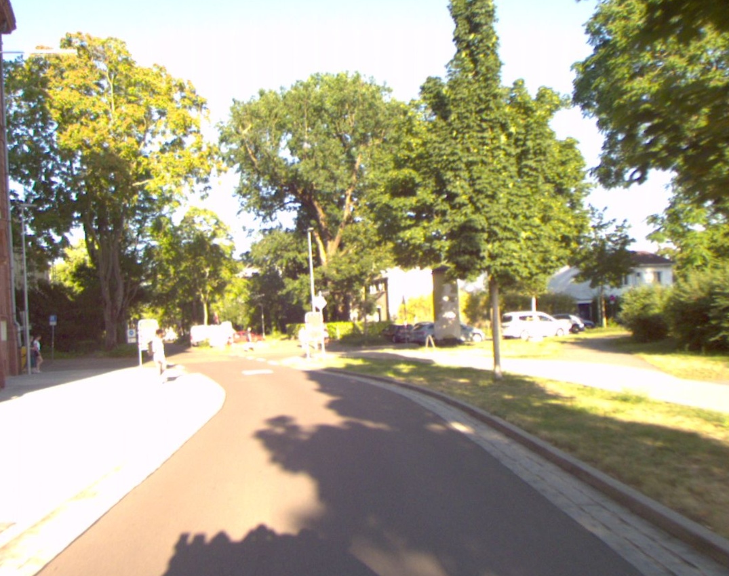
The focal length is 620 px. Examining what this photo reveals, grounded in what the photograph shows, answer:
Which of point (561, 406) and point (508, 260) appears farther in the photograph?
point (508, 260)

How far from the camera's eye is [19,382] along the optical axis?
20.8 meters

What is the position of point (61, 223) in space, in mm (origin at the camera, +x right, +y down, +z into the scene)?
(-20631, -4338, 39934)

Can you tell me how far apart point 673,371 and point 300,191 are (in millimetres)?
42282

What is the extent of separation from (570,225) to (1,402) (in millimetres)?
18807

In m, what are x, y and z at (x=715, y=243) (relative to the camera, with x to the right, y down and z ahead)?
(2.45, -0.30, 4.74)

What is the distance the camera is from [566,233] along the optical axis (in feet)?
73.3

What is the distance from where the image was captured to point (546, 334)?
135ft

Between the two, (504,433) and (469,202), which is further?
(469,202)

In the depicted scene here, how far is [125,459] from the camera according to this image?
25.3 feet

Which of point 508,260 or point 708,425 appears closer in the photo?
point 708,425

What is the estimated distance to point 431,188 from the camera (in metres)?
13.9

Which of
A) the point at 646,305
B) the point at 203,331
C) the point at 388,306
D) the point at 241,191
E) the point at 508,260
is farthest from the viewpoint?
the point at 203,331

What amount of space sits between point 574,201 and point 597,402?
15040 mm

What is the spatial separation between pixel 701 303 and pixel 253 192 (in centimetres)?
4190

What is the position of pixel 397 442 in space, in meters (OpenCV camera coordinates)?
(0.39, 2.18, 8.63)

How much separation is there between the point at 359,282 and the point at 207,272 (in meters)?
26.0

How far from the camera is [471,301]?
185 ft

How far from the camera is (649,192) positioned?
4212 mm

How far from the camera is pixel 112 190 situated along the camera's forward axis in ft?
150

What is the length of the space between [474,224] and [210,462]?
7.91 meters

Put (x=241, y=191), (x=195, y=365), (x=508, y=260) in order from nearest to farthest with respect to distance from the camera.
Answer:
1. (x=508, y=260)
2. (x=195, y=365)
3. (x=241, y=191)

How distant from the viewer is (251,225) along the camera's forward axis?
60.1 meters
